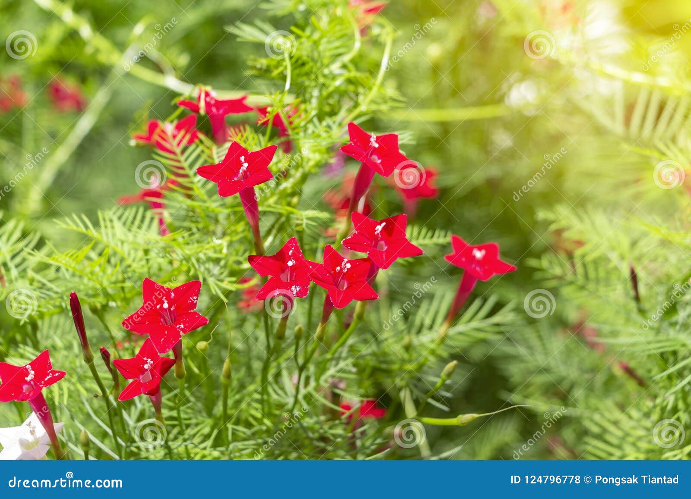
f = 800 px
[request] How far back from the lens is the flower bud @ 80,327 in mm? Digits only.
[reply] 189
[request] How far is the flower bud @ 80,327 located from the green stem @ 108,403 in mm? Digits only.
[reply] 19
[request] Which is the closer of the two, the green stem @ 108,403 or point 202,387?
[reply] green stem @ 108,403
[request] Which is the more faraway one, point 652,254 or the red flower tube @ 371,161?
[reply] point 652,254
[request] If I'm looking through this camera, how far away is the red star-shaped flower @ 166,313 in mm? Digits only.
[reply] 188
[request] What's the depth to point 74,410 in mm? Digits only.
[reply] 233
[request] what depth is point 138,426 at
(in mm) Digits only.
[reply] 215
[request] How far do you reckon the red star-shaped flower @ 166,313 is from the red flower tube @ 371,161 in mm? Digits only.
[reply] 61
